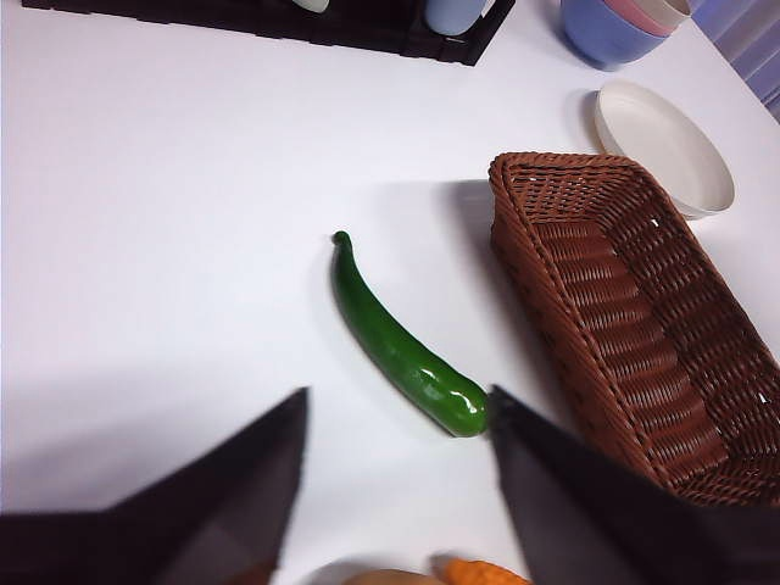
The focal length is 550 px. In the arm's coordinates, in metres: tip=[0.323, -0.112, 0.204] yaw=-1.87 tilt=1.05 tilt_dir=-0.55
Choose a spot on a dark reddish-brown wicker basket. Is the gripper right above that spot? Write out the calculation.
Dark reddish-brown wicker basket: pixel (634, 330)
Where the gripper would land: (245, 559)
Gap right in the image ≈ 0.275 m
Gap up in the image ≈ 0.185 m
Image right, in the arm's axes = (cos(yaw), sin(yaw)) = (cos(-1.87), sin(-1.87)) = (-0.295, -0.956)
Image up, in the arm's axes = (-sin(yaw), cos(yaw)) = (0.956, -0.295)
Move = gap right × image right + gap up × image up = 0.275 × (-0.295, -0.956) + 0.185 × (0.956, -0.295) = (0.096, -0.317) m
New position = tip + move = (0.323, -0.112) + (0.096, -0.317) = (0.419, -0.429) m
Length of the move = √(0.096² + (-0.317)²) = 0.331 m
Lined up (within 0.02 m)? 0.331 ≥ 0.02, so no
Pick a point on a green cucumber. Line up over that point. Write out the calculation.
Green cucumber: pixel (396, 343)
Where the gripper would land: (245, 559)
Gap right in the image ≈ 0.062 m
Gap up in the image ≈ 0.115 m
Image right, in the arm's axes = (cos(yaw), sin(yaw)) = (cos(-1.87), sin(-1.87)) = (-0.295, -0.956)
Image up, in the arm's axes = (-sin(yaw), cos(yaw)) = (0.956, -0.295)
Move = gap right × image right + gap up × image up = 0.062 × (-0.295, -0.956) + 0.115 × (0.956, -0.295) = (0.092, -0.093) m
New position = tip + move = (0.323, -0.112) + (0.092, -0.093) = (0.415, -0.205) m
Length of the move = √(0.092² + (-0.093)²) = 0.131 m
Lined up before moving (within 0.02 m)? 0.131 ≥ 0.02, so no
